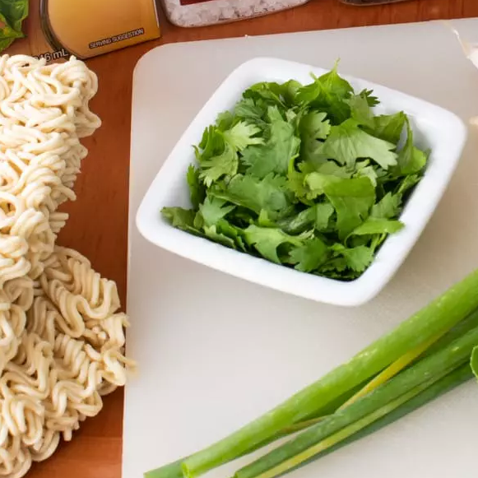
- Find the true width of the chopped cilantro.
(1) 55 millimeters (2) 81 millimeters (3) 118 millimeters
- (2)
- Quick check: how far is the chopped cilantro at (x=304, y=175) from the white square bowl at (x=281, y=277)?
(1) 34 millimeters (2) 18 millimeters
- (1)
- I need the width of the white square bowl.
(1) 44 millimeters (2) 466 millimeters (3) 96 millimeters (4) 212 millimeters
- (3)
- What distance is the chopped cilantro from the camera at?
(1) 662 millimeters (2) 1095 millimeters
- (1)
